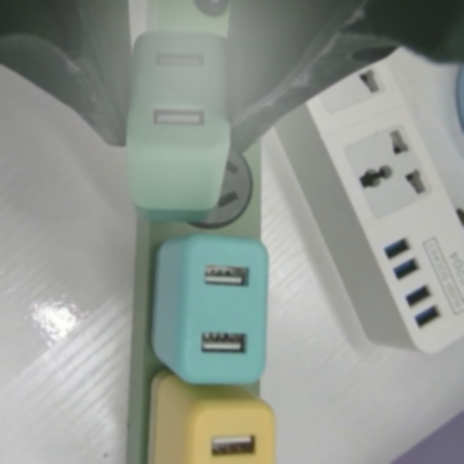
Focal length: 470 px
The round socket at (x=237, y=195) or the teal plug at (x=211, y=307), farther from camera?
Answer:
round socket
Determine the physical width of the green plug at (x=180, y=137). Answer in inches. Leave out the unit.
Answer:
1.0
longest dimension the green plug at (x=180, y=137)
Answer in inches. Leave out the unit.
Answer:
2.0
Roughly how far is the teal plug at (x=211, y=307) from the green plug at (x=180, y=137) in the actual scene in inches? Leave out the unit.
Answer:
1.8
